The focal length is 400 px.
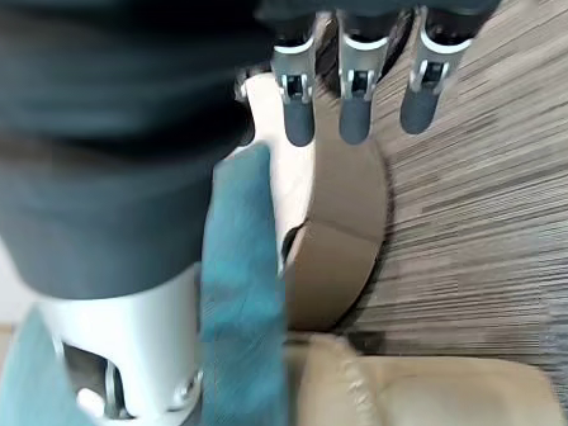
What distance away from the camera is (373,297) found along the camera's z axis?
0.777 m

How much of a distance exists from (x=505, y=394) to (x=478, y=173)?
1.206 ft

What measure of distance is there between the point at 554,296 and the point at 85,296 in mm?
650

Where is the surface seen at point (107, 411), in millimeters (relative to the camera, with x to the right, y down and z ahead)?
(-44, 50, 99)

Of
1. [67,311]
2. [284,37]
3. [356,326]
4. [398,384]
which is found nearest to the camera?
[67,311]

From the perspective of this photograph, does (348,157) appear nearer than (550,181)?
No

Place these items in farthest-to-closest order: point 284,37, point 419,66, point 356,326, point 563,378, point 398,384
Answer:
point 356,326, point 563,378, point 398,384, point 419,66, point 284,37

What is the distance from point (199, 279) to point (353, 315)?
0.748m

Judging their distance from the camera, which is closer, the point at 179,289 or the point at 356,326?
the point at 179,289

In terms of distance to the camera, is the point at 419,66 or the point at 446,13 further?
the point at 419,66

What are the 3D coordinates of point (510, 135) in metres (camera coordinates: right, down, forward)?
(0.367, -0.126, 0.661)

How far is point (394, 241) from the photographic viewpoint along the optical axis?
76.7 centimetres

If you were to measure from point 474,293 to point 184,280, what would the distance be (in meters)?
0.653

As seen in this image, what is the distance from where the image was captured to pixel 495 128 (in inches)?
26.82

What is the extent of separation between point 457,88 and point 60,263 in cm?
80.3

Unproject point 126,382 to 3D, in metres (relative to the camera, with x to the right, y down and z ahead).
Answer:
(-0.039, 0.041, 0.097)

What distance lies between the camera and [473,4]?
0.253 ft

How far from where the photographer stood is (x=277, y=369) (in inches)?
11.02

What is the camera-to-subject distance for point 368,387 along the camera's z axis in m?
0.306

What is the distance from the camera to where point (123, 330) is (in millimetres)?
86

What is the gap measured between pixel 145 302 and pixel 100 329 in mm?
11

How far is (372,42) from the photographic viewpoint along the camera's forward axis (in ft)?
0.442

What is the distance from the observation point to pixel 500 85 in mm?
692
